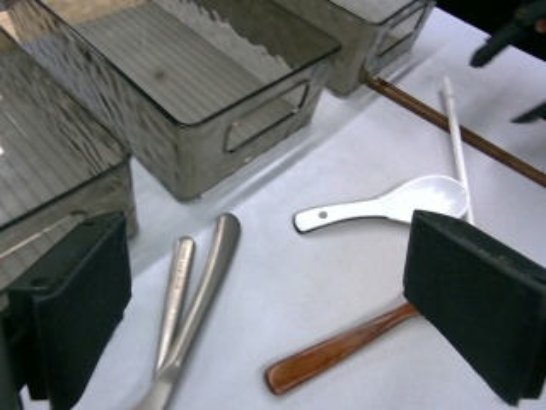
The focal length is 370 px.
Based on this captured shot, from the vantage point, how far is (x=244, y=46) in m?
0.35

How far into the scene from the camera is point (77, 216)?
7.03 inches

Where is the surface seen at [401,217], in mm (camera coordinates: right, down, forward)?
(94, 9, 282)

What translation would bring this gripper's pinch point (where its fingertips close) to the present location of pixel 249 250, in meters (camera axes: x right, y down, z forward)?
(-0.015, 0.023, 0.139)

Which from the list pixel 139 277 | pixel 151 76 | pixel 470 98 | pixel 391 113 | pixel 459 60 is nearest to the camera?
pixel 139 277

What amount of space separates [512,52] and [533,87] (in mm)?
71

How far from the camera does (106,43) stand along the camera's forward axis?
0.35 m

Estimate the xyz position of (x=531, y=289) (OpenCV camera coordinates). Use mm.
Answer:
(44, 15, 68)

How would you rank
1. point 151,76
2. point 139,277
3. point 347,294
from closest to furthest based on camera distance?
point 139,277 → point 347,294 → point 151,76

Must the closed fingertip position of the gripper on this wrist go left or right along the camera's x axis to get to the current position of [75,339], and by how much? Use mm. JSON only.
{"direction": "left", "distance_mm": 36}

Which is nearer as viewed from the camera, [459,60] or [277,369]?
[277,369]

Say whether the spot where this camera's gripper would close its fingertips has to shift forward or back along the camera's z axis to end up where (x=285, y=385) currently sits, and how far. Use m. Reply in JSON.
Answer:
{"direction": "forward", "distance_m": 0.090}

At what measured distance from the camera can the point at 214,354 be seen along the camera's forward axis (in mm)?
210

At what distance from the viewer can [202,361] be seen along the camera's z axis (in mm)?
207

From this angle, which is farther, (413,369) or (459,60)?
(459,60)

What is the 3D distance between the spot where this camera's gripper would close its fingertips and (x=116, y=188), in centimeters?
11.2

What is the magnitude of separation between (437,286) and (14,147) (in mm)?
292

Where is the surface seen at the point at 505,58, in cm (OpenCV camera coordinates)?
(28.0, -17.7, 47.3)

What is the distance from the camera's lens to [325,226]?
268 mm

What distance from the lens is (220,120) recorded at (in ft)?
0.71

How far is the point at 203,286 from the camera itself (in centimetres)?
22.6

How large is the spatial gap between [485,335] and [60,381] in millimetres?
82

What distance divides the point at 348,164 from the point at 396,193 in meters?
0.05

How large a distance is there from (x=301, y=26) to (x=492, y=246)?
0.861ft

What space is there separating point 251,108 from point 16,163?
0.17m

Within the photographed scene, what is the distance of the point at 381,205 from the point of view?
28.3 centimetres

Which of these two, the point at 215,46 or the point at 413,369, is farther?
the point at 215,46
